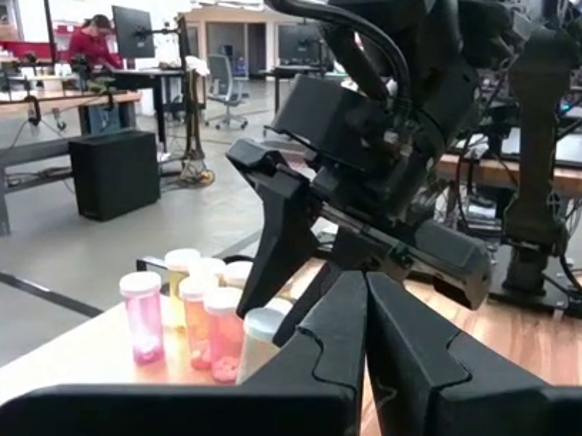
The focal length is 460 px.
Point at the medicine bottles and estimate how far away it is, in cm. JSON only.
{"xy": [143, 317], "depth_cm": 32.2}
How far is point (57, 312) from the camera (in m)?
2.16
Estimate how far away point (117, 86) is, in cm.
368.9
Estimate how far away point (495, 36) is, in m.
0.25
